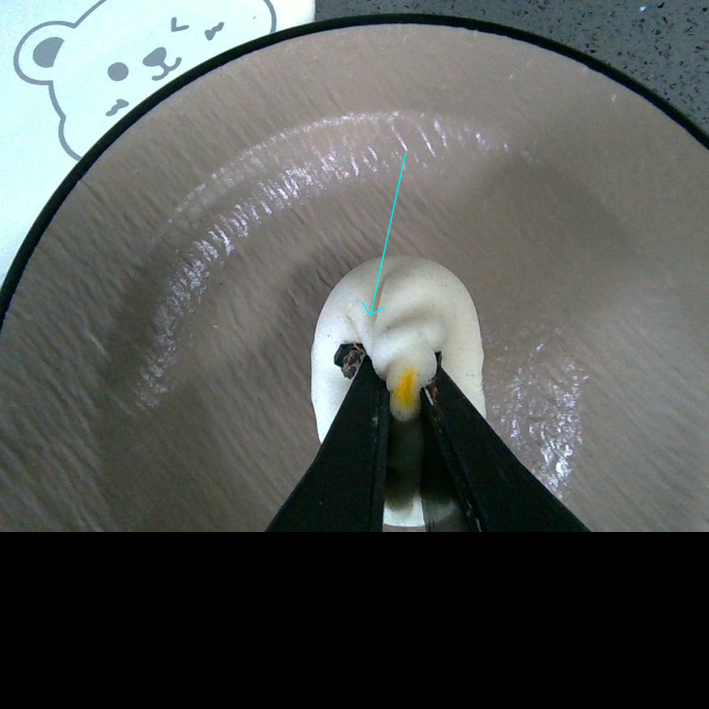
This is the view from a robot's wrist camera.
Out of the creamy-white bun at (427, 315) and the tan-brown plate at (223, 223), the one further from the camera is the tan-brown plate.
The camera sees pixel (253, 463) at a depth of 12.6 centimetres.
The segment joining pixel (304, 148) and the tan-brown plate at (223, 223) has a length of 3.6 centimetres.
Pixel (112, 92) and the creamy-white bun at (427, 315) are 18.6 centimetres apart.
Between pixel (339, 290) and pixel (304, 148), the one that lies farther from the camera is pixel (304, 148).
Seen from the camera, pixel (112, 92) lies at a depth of 19.8 centimetres.
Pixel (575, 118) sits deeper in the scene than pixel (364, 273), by 3.3 centimetres.
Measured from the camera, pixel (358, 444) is 7.0 centimetres away.
